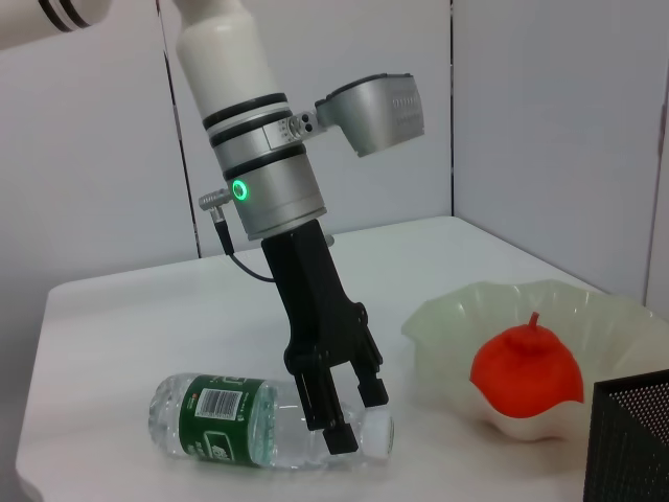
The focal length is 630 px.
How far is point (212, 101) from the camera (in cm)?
36.5
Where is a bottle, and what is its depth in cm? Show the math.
Position in the image: (268, 423)
Endpoints: (150, 414), (393, 435)
Size in the image = sqrt((393 - 150)^2 + (435 - 414)^2) = 244 px
Physical size: about 18.2 cm
Distance from the camera = focal length * physical size / size in the image = 630 * 18.2 / 244 = 47.0 cm
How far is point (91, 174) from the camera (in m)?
0.83
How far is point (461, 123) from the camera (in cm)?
93.8
